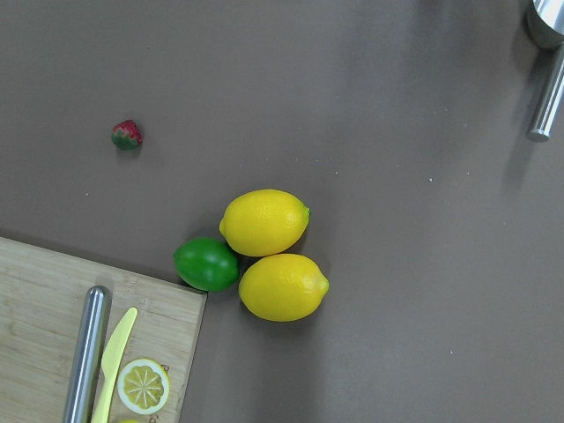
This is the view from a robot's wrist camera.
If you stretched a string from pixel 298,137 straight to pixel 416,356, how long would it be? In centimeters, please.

26.0 cm

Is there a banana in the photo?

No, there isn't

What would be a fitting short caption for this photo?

Citrus fruits on a grey table

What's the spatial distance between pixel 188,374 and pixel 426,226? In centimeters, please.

29.8 cm

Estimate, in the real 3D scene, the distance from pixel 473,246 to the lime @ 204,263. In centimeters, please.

27.1 cm

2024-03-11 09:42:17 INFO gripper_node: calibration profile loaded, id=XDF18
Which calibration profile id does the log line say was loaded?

The log line says the profile id is XDF18.

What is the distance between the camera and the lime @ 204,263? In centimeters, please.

40.7 cm

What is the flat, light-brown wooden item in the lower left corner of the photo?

A cutting board

